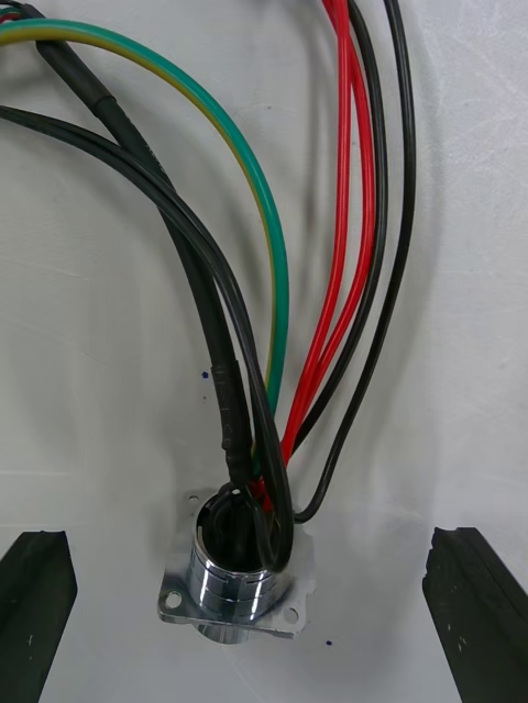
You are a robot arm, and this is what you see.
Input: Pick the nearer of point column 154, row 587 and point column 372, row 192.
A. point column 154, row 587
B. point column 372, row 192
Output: B. point column 372, row 192
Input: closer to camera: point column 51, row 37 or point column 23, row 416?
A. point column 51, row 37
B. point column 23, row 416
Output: A. point column 51, row 37
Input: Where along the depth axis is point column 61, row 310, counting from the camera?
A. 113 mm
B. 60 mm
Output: A. 113 mm
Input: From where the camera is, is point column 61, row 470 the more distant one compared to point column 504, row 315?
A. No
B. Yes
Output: B. Yes
